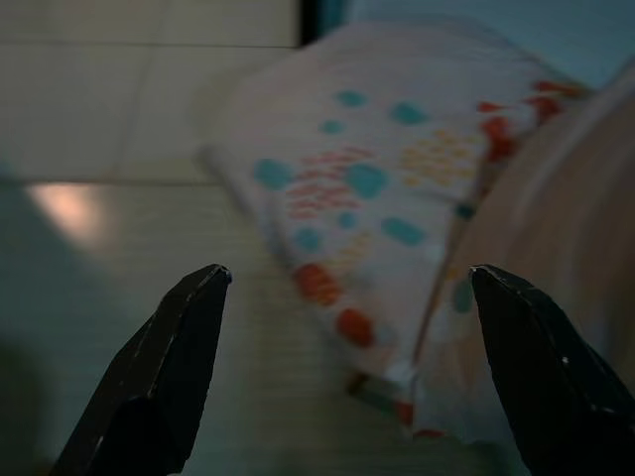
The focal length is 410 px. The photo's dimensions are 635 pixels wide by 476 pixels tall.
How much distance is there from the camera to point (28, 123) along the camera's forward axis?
917 mm

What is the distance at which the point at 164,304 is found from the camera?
0.278 ft

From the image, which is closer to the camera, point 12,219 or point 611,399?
point 611,399

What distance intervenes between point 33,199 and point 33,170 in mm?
71

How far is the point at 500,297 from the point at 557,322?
1.6cm

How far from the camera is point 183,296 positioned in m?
0.09

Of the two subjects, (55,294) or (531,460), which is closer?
(531,460)

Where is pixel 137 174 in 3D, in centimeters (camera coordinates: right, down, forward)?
(-39.9, -13.7, 87.5)

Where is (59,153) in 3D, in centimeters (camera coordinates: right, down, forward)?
(-57.9, -18.5, 88.6)

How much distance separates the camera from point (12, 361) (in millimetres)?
815

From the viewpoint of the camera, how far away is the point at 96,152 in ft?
2.93

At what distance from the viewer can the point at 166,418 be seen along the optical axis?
0.07 meters

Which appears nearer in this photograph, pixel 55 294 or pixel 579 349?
pixel 579 349

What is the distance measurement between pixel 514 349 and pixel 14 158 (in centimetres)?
107.9

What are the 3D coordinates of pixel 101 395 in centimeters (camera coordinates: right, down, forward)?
(-3.7, 2.7, 6.8)

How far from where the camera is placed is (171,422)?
0.07 metres

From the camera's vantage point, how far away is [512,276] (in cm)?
10.0

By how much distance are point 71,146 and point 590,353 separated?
1.04m

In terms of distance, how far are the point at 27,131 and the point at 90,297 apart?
0.42 metres

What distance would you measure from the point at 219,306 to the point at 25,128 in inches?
42.01

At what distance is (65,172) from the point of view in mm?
869
